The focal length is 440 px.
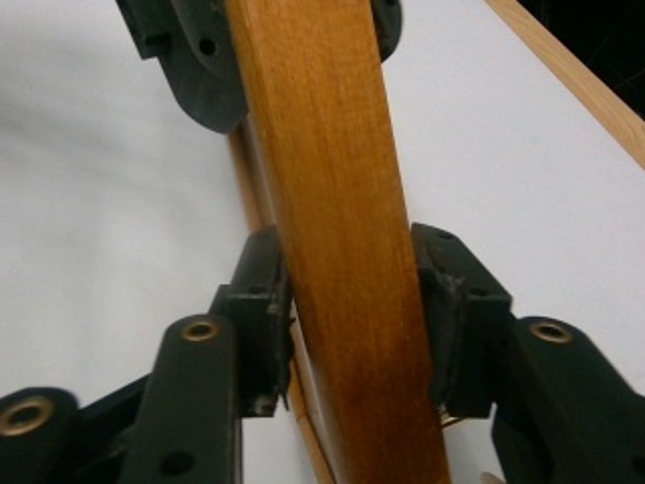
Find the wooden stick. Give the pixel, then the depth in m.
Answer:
(333, 202), 0.074 m

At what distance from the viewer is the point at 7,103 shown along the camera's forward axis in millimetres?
302

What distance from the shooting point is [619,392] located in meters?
0.057

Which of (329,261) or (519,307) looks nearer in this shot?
(329,261)

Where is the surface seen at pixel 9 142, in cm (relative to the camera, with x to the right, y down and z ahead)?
(-20.8, -6.6, 28.1)

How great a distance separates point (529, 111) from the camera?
385 millimetres

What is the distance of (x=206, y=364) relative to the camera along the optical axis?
2.43 inches

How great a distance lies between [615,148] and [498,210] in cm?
14.9

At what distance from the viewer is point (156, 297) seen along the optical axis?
9.12 inches

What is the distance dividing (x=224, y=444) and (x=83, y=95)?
34.4 cm

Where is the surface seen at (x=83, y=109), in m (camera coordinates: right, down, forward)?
(-0.173, -0.096, 0.309)

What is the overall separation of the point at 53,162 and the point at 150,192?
0.069 m

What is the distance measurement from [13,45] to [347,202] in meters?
0.398

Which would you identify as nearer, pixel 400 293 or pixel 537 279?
pixel 400 293

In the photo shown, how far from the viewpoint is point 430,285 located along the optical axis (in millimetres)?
83

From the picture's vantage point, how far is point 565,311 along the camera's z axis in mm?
266

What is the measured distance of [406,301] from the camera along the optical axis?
0.080m

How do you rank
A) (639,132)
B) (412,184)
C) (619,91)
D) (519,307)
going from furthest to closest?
(619,91) > (639,132) > (412,184) > (519,307)
